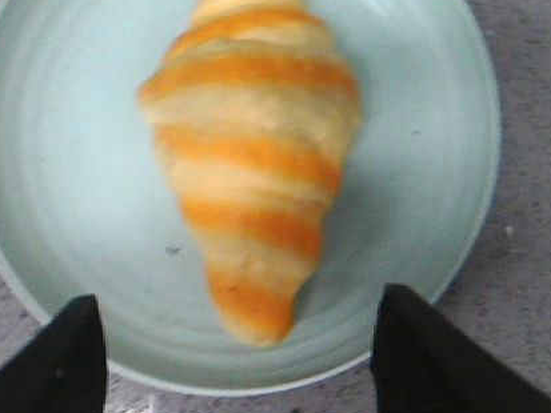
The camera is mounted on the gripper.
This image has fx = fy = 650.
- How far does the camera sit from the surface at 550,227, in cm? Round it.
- I'd say 29 cm.
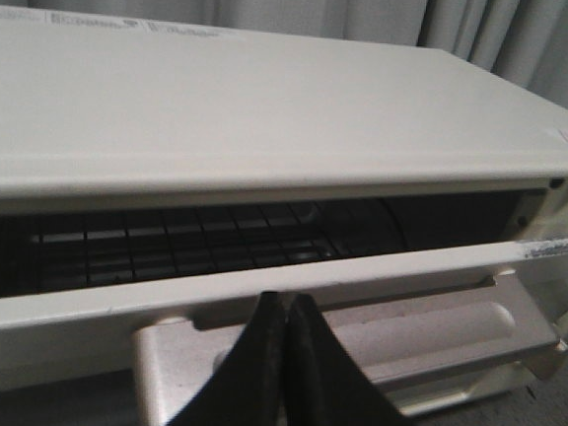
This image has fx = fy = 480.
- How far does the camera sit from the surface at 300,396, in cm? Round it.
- I'd say 8 cm.
